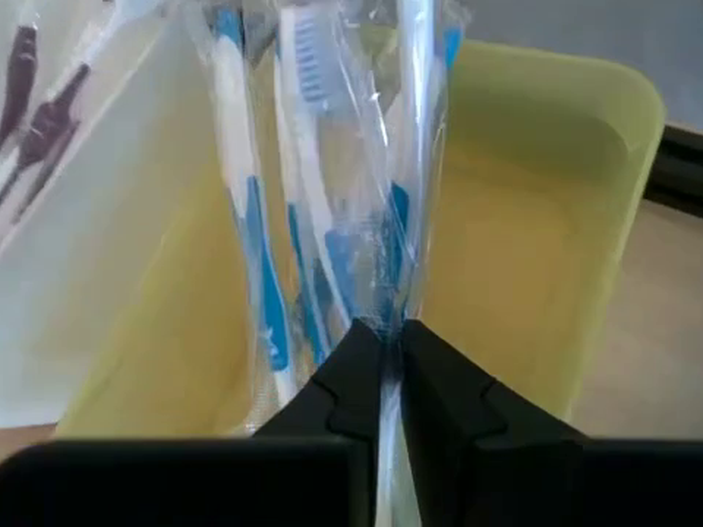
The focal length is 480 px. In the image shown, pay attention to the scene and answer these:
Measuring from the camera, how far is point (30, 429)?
0.214 metres

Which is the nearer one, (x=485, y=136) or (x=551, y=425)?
(x=551, y=425)

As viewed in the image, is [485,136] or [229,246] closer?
[229,246]

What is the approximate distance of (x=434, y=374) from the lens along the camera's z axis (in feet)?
0.258

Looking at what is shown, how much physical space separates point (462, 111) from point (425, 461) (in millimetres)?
146

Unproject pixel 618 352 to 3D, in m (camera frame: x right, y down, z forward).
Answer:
(0.095, 0.031, 0.169)

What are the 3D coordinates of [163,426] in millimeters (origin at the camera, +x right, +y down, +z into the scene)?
(-71, 61, 178)

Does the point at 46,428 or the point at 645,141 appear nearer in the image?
the point at 645,141

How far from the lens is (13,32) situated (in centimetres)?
23.1

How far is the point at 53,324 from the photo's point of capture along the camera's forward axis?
0.573 feet

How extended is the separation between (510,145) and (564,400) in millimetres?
99

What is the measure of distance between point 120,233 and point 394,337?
0.132 meters

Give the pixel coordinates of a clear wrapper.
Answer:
[410, 161]

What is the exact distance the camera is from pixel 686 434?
0.511ft

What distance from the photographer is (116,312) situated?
0.657 feet

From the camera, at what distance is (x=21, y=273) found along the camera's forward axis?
15.3 cm

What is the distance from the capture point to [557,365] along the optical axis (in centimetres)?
17.1

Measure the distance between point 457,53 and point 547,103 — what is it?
3.4 cm
